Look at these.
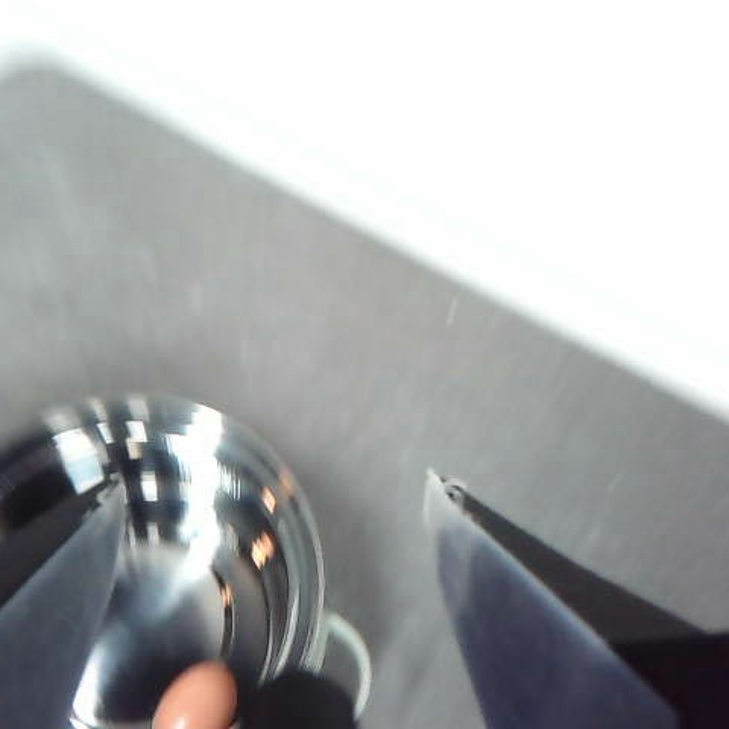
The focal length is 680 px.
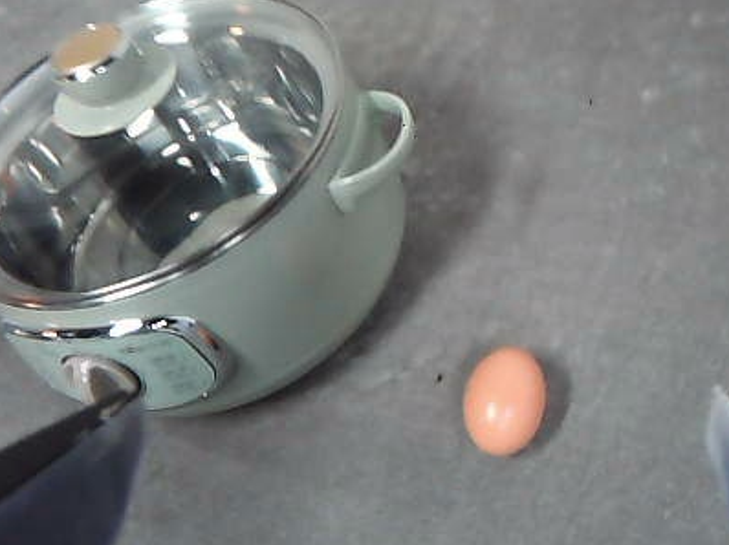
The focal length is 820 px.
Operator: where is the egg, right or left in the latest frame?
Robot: Right.
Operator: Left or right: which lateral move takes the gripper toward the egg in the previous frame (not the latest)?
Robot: Left.
